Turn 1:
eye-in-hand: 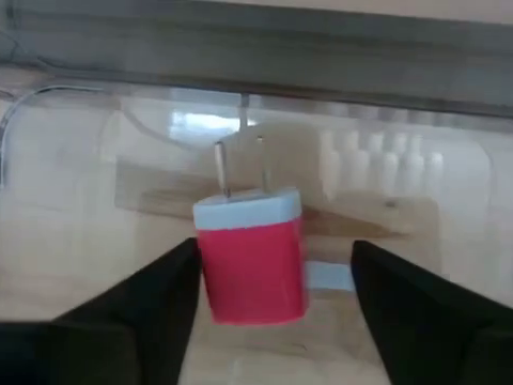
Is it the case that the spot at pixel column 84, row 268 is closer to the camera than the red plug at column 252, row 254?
no
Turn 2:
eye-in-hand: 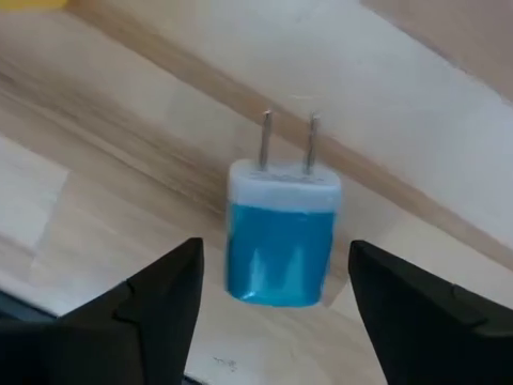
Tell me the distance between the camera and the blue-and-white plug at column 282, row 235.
roughly 9.3cm
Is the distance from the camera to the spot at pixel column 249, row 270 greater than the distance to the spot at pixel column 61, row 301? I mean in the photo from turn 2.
no
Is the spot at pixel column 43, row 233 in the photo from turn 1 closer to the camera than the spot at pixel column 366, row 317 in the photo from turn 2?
no
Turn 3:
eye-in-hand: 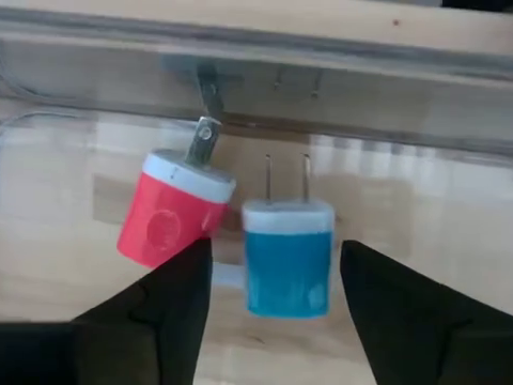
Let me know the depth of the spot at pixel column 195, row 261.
roughly 8.7cm
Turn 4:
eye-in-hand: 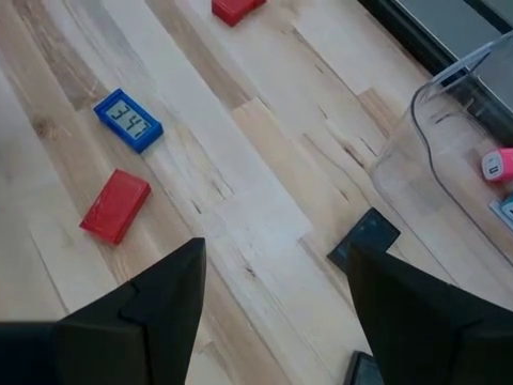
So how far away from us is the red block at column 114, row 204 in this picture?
roughly 30.4cm
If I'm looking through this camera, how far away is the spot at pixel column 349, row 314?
roughly 30.5cm
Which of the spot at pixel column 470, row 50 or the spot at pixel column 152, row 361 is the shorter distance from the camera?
the spot at pixel column 152, row 361
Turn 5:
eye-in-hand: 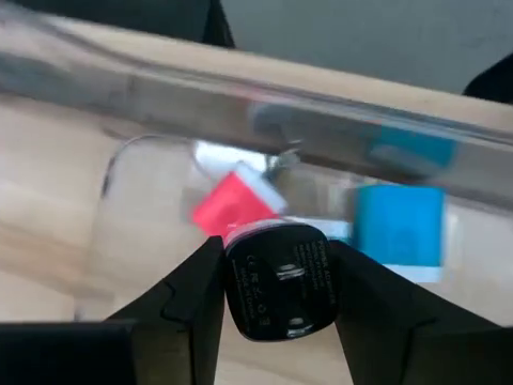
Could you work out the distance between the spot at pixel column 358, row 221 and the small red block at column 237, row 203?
roughly 5.2cm
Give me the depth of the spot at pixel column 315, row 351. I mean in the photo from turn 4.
roughly 29.3cm
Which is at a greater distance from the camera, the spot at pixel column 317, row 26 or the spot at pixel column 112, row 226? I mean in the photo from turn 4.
the spot at pixel column 317, row 26
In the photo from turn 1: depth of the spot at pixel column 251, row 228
roughly 9.2cm
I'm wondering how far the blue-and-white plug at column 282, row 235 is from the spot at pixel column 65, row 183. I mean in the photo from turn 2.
roughly 7.4cm
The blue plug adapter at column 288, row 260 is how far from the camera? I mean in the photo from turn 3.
roughly 10.7cm
